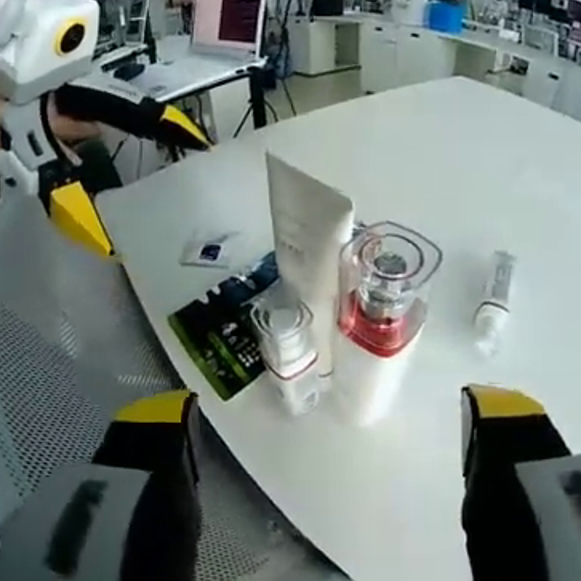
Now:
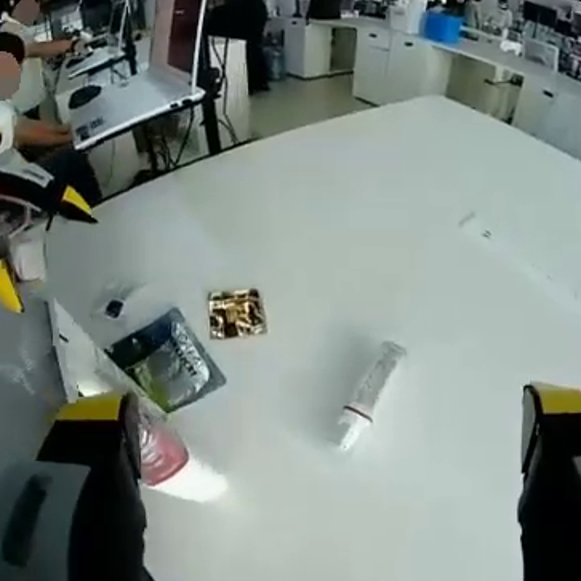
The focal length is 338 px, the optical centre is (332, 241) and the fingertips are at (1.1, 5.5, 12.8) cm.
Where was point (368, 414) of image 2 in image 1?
[506, 307]
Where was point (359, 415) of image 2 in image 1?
[499, 308]
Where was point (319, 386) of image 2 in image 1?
[446, 293]
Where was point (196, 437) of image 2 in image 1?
[330, 344]
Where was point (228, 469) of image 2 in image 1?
[371, 372]
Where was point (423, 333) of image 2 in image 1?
[516, 249]
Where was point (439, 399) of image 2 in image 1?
[547, 299]
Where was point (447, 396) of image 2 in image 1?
[552, 297]
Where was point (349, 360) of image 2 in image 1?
[466, 272]
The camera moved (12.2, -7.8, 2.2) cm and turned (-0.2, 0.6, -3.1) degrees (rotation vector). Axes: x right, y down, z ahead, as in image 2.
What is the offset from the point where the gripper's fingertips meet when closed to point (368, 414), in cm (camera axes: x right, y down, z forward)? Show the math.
In image 1: (506, 307)
Lens distortion: too large to triangulate
Estimated depth ≈ 25.8 cm
Right of the camera ≈ 3.1 cm
Down from the camera ≈ 14.7 cm
Offset = (right, down, depth) − fingertips = (3.1, 14.7, 25.8) − (1.1, 5.5, 12.8) = (2.0, 9.2, 13.0) cm
Between the fingers? no
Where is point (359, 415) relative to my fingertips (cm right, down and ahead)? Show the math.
In image 1: (499, 308)
Lens distortion: too large to triangulate
Estimated depth ≈ 25.8 cm
Right of the camera ≈ 2.3 cm
Down from the camera ≈ 14.7 cm
Offset = (right, down, depth) − fingertips = (2.3, 14.7, 25.8) − (1.1, 5.5, 12.8) = (1.2, 9.2, 13.0) cm
Between the fingers? no
